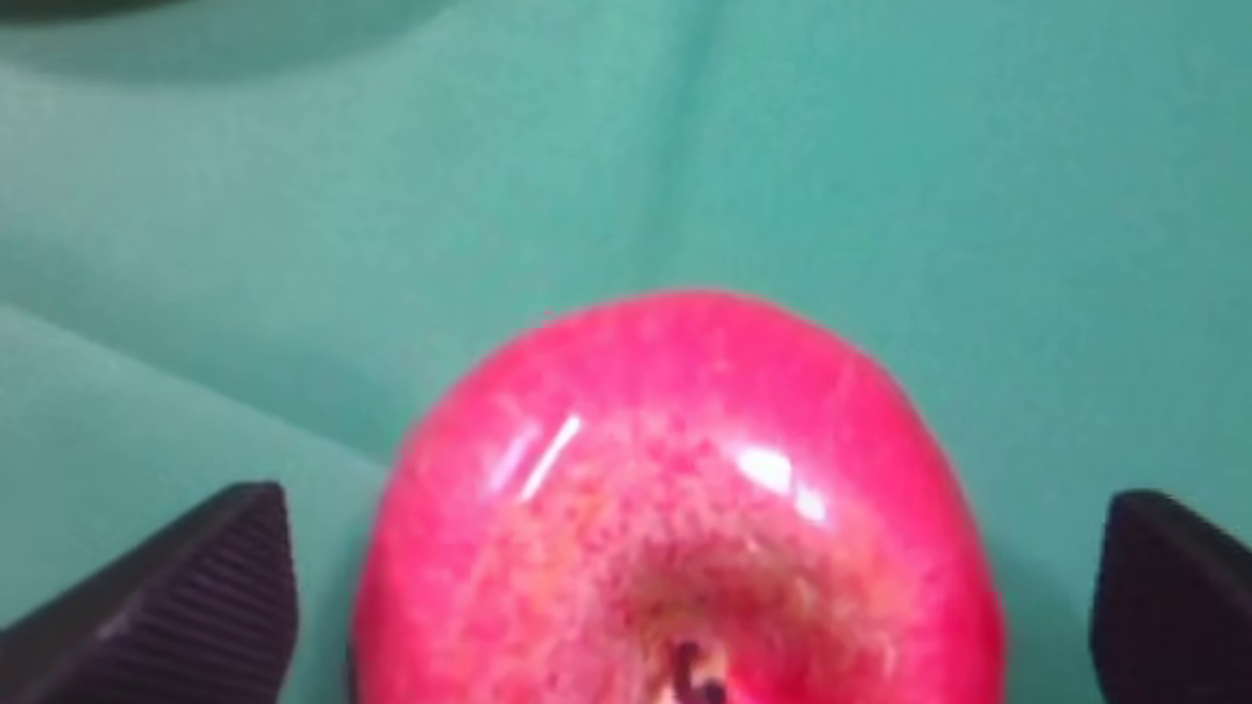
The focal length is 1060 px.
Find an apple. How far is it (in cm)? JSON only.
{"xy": [674, 566], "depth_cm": 10.4}
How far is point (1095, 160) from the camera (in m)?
0.18
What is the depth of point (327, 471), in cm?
17.2
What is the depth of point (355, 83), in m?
0.18
